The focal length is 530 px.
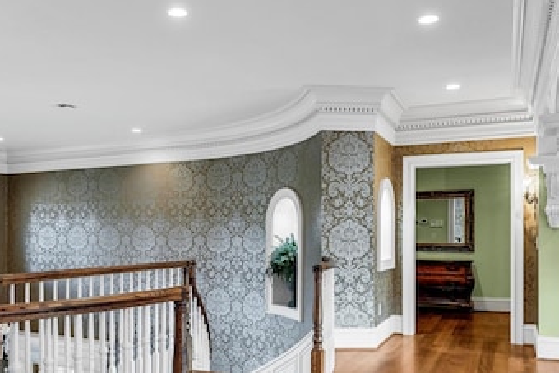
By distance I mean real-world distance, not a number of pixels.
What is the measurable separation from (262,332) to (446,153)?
10.1 ft

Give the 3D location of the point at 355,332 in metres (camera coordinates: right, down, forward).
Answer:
(0.80, 1.56, 5.58)

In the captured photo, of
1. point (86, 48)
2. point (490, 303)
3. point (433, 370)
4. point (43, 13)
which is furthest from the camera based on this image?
point (490, 303)

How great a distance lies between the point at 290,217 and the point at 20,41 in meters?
3.57

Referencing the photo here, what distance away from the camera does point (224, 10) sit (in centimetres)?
345

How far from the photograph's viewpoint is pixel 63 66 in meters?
4.45

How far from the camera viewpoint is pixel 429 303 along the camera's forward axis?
8.80m

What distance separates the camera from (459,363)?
524cm

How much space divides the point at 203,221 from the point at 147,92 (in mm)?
2378

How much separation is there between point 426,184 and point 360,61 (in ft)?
17.3

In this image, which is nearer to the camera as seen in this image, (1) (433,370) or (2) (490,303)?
(1) (433,370)

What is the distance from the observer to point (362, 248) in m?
5.59

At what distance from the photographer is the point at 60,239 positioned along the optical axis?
845 cm

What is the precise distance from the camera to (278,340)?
615 cm

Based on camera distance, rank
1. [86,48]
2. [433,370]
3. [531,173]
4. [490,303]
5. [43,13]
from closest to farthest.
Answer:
[43,13] < [86,48] < [433,370] < [531,173] < [490,303]

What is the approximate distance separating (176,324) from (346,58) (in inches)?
112

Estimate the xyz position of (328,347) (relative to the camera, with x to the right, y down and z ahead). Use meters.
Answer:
(0.40, 1.37, 4.42)

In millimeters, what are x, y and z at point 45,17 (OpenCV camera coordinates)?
(-1549, -1111, 3441)

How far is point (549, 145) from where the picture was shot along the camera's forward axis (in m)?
4.80

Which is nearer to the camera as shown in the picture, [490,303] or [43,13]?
[43,13]

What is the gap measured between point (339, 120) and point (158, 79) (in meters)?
1.91

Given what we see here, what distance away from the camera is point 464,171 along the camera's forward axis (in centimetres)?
918

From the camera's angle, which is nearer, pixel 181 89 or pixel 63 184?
pixel 181 89
